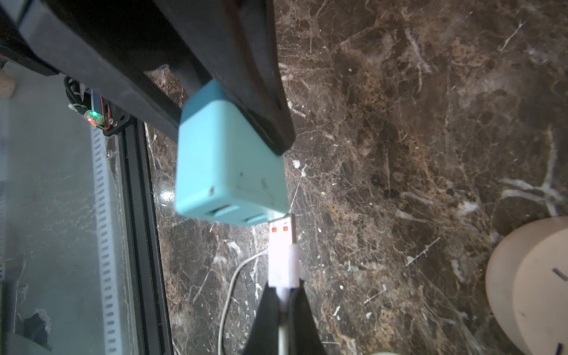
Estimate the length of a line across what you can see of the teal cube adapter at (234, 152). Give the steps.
Actual span ≈ 3.8 cm
Opposite edges: (177, 150), (278, 155)
Apparent span = √((278 - 177)² + (155 - 150)²) = 101 px
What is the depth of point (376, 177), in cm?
18.5
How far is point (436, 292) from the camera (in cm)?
15.9
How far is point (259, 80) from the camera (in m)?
0.071
